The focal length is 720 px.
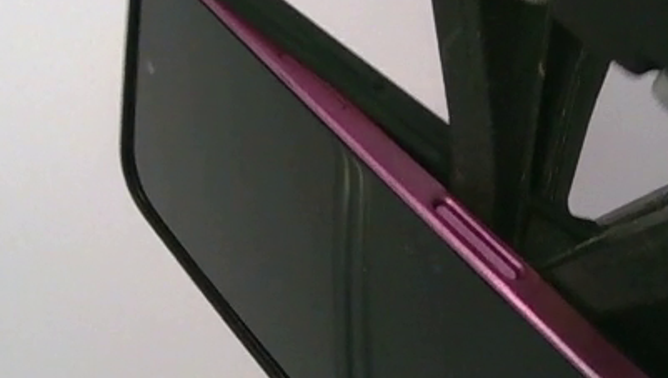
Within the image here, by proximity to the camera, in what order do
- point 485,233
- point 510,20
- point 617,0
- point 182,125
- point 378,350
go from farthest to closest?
point 182,125
point 378,350
point 485,233
point 510,20
point 617,0

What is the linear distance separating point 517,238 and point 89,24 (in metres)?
0.333

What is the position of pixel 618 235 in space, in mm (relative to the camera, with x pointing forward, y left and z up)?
(90, -36, -6)

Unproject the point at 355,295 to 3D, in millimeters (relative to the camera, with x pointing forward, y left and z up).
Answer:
(130, -4, -19)

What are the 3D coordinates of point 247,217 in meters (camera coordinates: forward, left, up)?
(0.152, 0.018, -0.006)

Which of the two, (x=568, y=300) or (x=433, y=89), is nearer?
(x=568, y=300)

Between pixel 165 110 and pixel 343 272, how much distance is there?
0.061m

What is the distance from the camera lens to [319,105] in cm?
12.3

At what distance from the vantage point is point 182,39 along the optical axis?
0.489ft

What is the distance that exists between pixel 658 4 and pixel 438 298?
6.5 centimetres

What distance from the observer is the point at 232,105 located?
0.142 metres

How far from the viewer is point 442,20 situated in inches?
3.53

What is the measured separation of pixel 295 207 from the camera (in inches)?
5.39

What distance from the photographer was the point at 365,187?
119 mm

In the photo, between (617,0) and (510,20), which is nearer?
(617,0)

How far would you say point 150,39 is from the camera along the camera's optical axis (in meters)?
0.158

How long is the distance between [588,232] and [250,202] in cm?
6.9

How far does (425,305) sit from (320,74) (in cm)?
4.4

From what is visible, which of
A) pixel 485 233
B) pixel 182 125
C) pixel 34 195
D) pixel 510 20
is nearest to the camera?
pixel 510 20

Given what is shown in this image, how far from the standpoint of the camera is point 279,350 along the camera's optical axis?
0.161m

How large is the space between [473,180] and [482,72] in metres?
0.022

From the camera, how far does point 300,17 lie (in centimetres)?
13.5

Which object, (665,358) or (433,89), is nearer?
(665,358)
